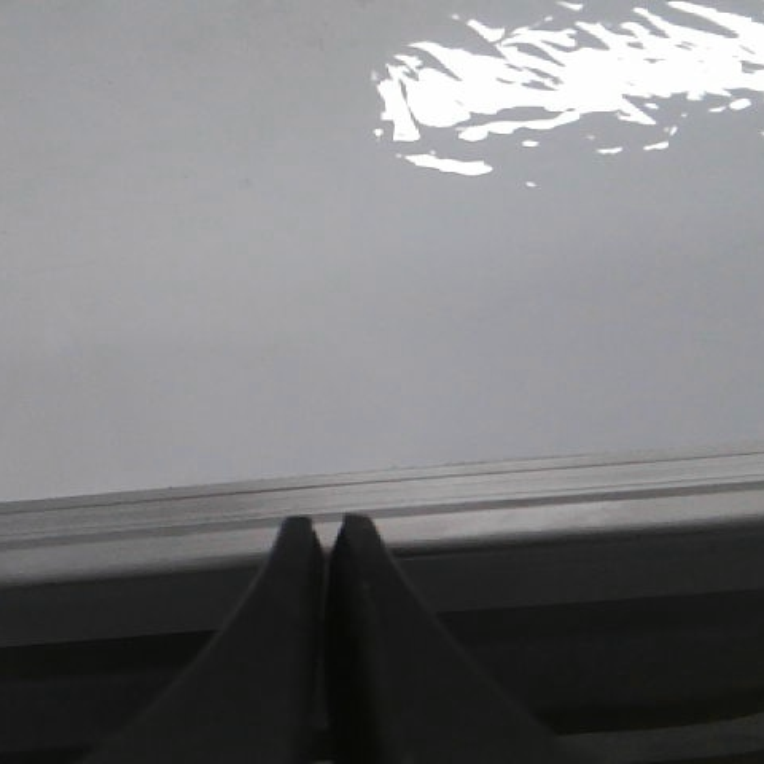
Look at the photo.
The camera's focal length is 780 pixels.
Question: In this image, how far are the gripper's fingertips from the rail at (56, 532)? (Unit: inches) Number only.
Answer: 3.6

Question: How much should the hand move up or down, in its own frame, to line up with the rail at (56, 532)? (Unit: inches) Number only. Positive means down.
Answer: 1.3

